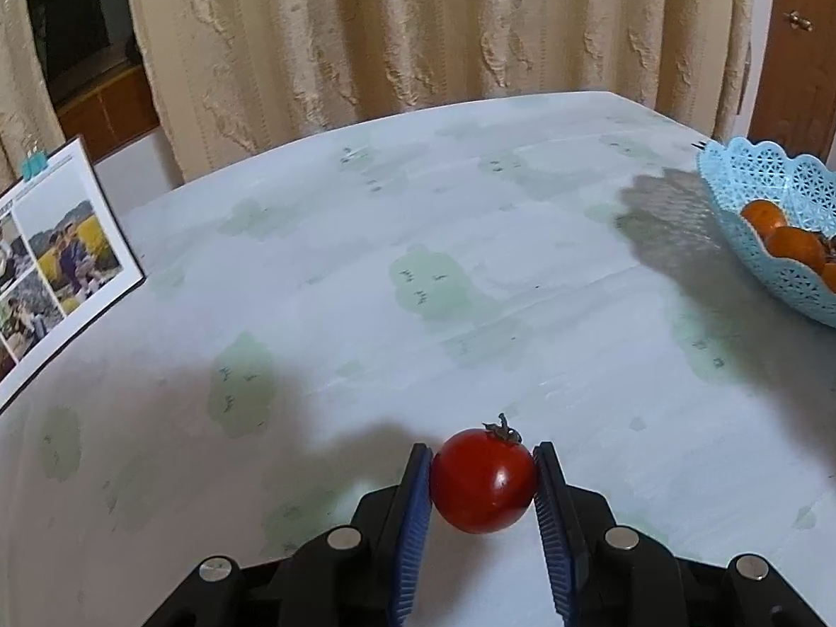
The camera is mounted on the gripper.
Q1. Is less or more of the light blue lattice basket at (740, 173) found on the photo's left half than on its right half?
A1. less

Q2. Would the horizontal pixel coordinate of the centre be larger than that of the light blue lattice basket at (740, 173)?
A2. no

